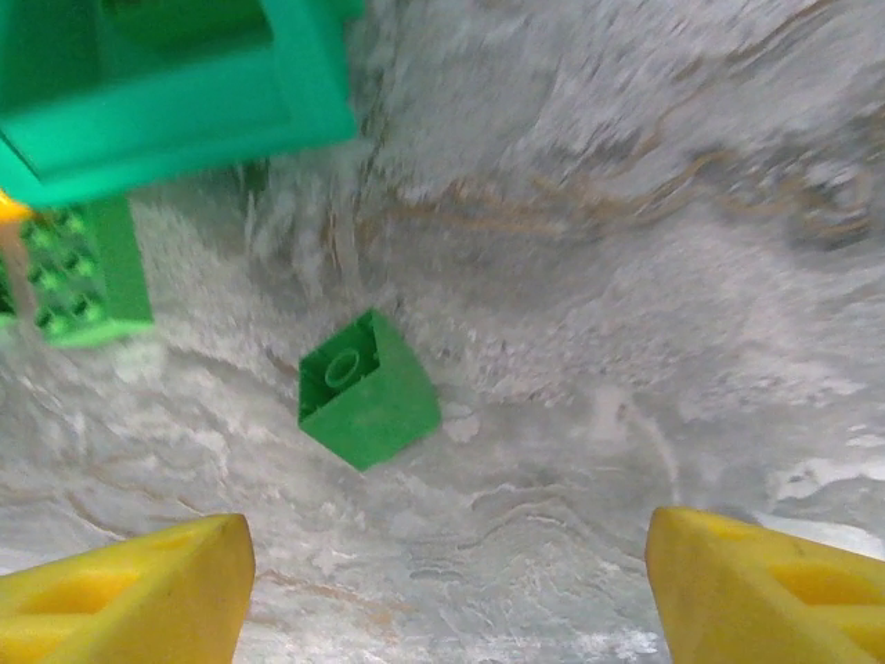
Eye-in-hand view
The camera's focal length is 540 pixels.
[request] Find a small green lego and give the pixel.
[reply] (367,392)
